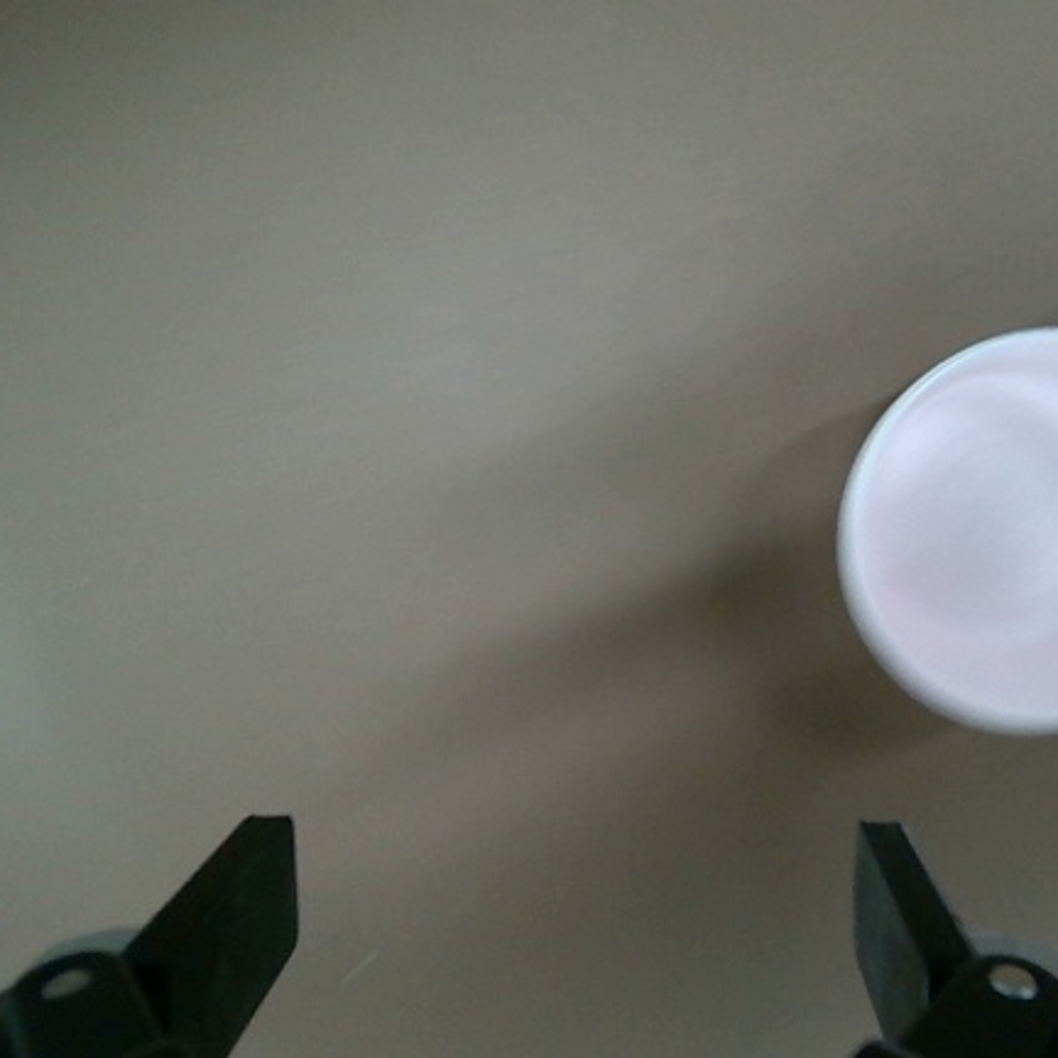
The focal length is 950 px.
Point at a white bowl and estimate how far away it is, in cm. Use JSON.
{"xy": [1049, 513], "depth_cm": 32.0}
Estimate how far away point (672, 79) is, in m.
0.309
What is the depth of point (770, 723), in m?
0.341
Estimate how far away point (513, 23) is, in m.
0.307
